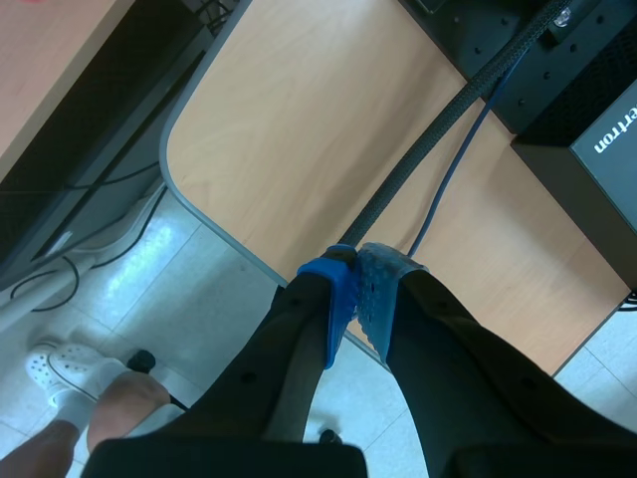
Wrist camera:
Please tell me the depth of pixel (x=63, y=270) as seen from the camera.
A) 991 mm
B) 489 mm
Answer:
A) 991 mm
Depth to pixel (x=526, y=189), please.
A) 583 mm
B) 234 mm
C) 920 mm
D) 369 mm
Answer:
D) 369 mm
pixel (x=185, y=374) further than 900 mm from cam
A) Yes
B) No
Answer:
A) Yes
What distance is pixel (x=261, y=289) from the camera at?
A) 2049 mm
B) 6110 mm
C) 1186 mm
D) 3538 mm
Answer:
C) 1186 mm
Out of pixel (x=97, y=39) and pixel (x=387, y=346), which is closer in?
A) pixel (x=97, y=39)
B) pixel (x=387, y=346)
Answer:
B) pixel (x=387, y=346)
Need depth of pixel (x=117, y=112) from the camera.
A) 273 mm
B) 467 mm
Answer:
B) 467 mm
